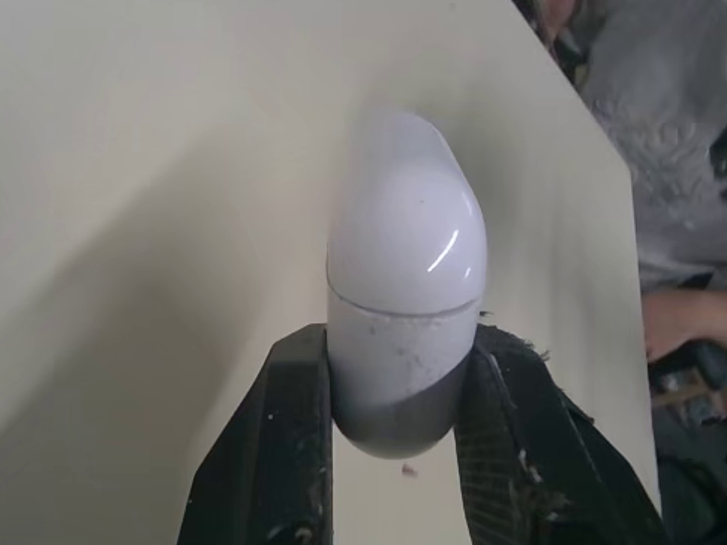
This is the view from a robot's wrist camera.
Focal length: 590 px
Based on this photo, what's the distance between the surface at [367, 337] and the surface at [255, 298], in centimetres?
9.5 centimetres.
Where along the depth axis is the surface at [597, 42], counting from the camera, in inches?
34.7 inches.
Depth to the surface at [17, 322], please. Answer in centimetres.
11.4 centimetres.
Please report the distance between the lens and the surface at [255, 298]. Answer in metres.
0.164 metres.
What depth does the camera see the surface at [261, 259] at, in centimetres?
17.2 centimetres.
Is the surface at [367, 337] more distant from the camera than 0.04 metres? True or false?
True.
